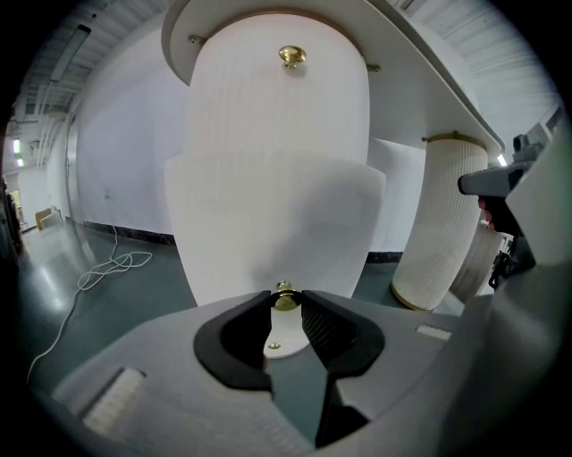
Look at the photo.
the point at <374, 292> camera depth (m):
0.57
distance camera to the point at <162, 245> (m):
0.76
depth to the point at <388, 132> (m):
0.54
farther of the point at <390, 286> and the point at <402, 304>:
point at <390, 286>
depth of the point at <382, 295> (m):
0.54
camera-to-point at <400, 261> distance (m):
0.54
